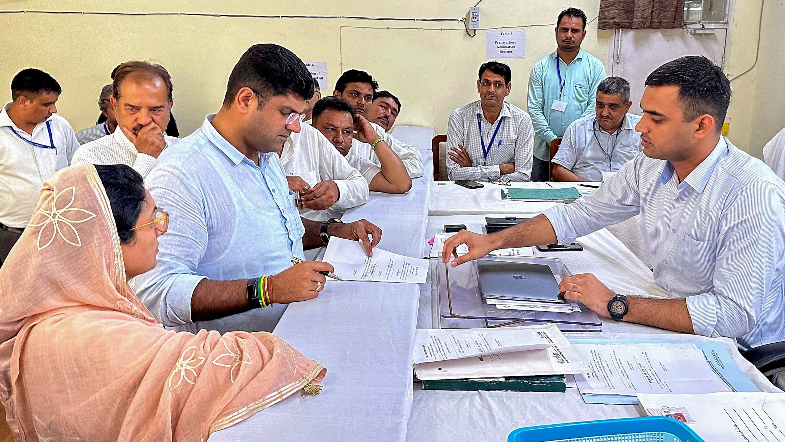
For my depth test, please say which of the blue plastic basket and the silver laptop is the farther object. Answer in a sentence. Between the blue plastic basket and the silver laptop, the one lying at greater depth is the silver laptop.
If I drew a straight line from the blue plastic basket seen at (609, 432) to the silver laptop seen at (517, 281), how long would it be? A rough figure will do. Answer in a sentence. The vector from the blue plastic basket seen at (609, 432) to the silver laptop seen at (517, 281) has a length of 66 cm.
